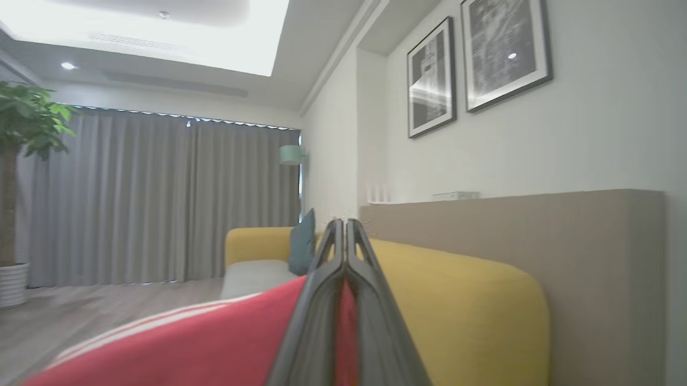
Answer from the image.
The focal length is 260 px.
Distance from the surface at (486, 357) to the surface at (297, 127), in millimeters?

3686

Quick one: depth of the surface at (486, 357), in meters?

0.637

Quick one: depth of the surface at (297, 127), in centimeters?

384.0

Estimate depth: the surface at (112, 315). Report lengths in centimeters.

202.6

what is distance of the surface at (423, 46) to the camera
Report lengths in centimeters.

168.7

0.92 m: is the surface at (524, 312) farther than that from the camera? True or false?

False.

